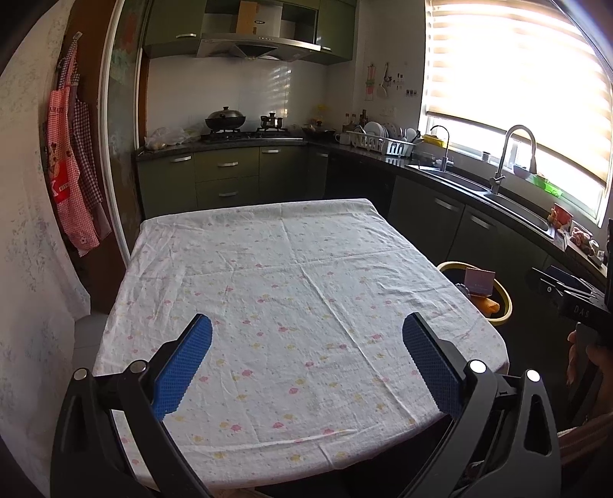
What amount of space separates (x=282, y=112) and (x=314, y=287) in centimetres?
206.3

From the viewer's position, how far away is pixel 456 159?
3.911 feet

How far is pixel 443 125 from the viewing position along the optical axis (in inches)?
49.21

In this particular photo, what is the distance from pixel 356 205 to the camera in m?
0.648

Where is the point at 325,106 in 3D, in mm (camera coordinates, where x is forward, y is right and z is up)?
(2017, 213, 1455)

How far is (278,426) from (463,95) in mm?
1817

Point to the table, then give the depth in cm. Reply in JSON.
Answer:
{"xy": [303, 291], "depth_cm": 35.4}

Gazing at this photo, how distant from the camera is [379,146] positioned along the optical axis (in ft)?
4.537

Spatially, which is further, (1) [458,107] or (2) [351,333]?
(1) [458,107]

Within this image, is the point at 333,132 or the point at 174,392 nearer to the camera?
the point at 174,392

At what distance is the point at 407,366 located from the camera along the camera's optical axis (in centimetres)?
24.4

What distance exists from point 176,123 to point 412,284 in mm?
2025

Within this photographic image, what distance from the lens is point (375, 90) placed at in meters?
1.562

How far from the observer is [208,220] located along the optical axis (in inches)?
19.86

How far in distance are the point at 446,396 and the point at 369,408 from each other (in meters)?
0.177

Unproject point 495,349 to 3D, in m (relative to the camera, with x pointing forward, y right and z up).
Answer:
(0.252, 0.298, -0.151)

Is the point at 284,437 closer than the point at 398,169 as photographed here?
Yes

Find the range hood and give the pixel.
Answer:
(245, 48)

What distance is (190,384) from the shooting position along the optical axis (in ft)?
0.664
